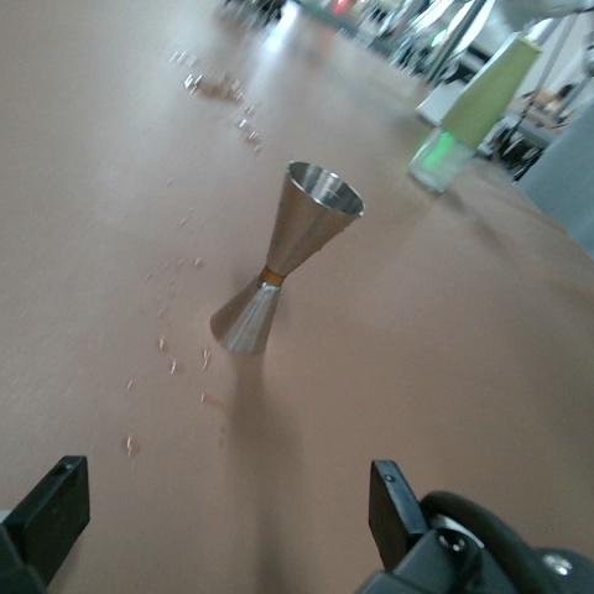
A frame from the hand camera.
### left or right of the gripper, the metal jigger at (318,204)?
Right

